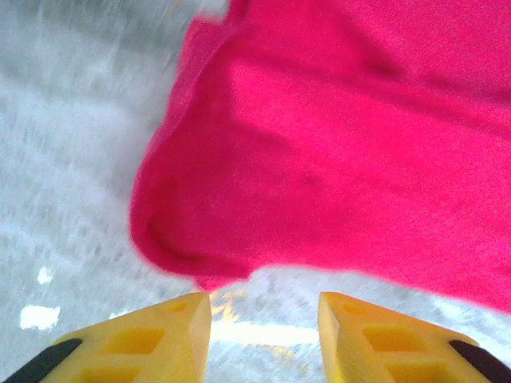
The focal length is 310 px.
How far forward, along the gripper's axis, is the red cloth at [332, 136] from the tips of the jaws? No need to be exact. The forward offset of the red cloth from the gripper's fingertips along the gripper's pointing direction is 3 inches.
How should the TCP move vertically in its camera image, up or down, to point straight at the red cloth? Aiming the end effector at the red cloth requires, in the camera image, a move up.
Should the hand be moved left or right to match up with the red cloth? The side of the gripper that the red cloth is on is the right.
